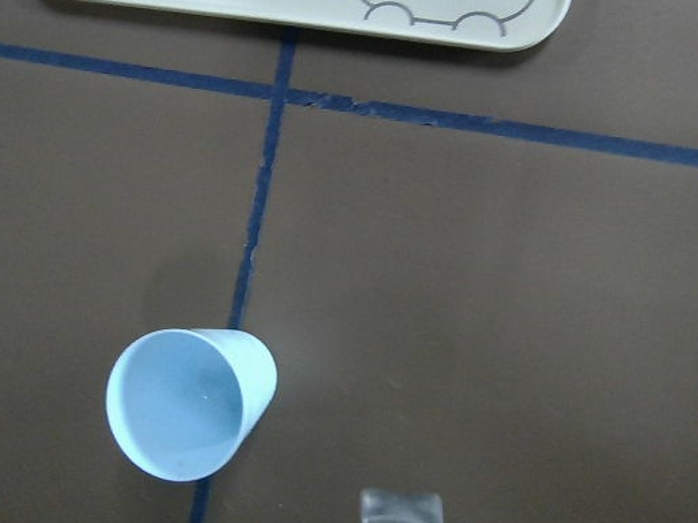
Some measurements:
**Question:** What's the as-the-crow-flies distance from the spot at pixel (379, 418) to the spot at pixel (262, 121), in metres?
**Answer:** Somewhere around 0.198 meters.

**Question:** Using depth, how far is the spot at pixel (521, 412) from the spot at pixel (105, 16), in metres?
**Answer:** Just about 0.368 meters.

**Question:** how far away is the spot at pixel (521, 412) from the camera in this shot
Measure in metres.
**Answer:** It's 0.361 meters away.

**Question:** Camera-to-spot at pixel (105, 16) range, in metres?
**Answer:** That's 0.415 meters.

